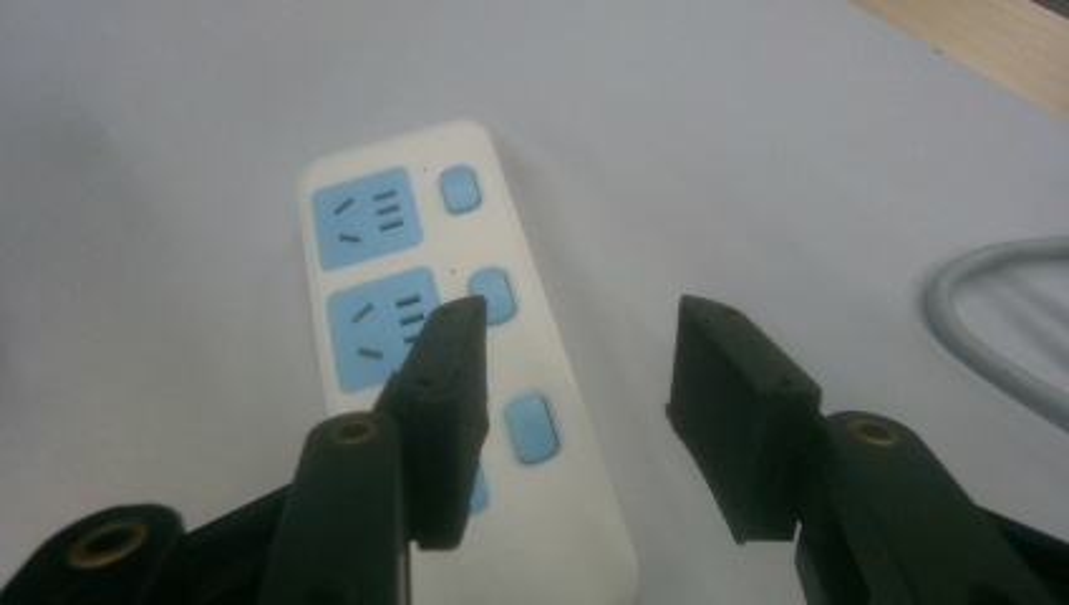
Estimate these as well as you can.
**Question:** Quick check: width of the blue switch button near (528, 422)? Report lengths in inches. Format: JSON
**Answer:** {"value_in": 0.4}

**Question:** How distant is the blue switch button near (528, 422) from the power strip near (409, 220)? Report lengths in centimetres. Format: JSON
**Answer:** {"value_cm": 7.8}

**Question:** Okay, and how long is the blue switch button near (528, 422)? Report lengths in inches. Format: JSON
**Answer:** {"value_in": 0.7}

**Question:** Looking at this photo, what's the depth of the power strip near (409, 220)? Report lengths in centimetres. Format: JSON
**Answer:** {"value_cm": 18.1}

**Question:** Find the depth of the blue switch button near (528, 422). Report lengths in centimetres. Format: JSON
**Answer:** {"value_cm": 15.0}

